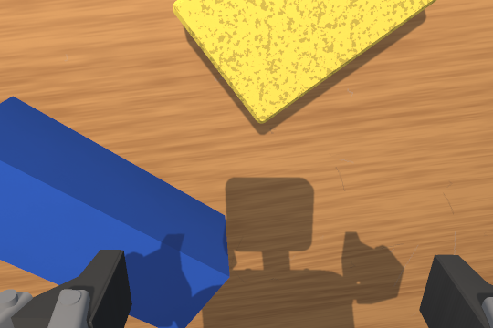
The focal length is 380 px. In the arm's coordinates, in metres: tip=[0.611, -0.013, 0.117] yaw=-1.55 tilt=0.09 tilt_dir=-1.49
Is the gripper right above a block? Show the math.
Block: at (79, 210)
Where the gripper would land: (240, 126)
Gap right in the image ≈ -0.081 m
Gap up in the image ≈ -0.018 m
Image right, in the arm's axes = (cos(yaw), sin(yaw)) = (cos(-1.55), sin(-1.55)) = (0.021, -1.000)
Image up, in the arm's axes = (-sin(yaw), cos(yaw)) = (1.000, 0.021)
Move = gap right × image right + gap up × image up = -0.081 × (0.021, -1.000) + (-0.018) × (1.000, 0.021) = (-0.020, 0.081) m
New position = tip + move = (0.611, -0.013) + (-0.020, 0.081) = (0.591, 0.068) m
Distance to move = √((-0.020)² + 0.081²) = 0.083 m
Lined up (within 0.02 m)? 0.083 ≥ 0.02, so no
